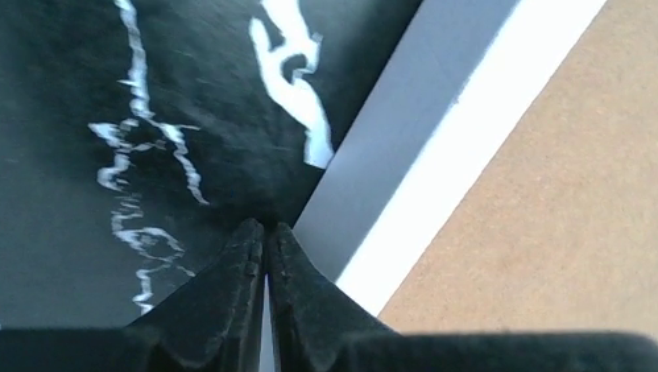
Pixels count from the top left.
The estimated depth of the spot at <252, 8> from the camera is 11.0 cm.
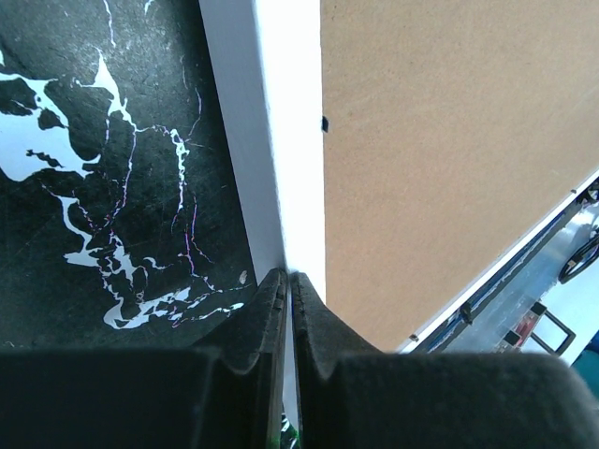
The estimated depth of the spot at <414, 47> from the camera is 15.7 cm.
